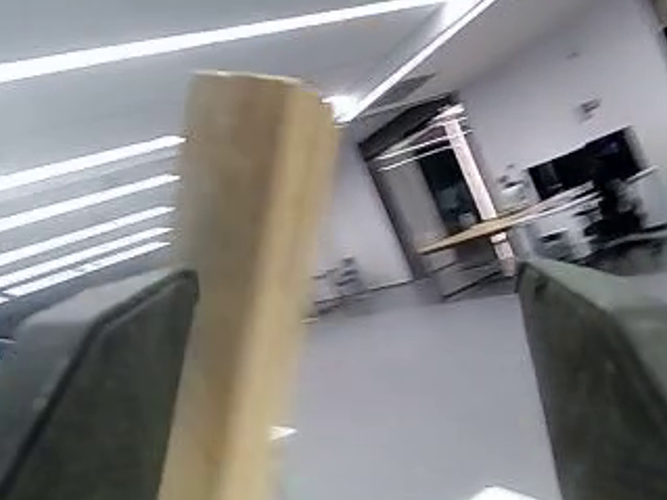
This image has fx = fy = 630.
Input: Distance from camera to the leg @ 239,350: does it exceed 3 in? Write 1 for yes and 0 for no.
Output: 1
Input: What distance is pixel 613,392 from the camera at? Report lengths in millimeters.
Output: Around 69 mm
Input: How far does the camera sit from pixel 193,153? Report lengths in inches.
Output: Around 5.0 in
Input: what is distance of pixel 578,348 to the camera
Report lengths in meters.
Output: Around 0.076 m
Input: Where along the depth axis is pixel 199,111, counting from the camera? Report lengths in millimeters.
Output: Around 128 mm
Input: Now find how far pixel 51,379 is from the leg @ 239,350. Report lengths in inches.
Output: Around 2.4 in
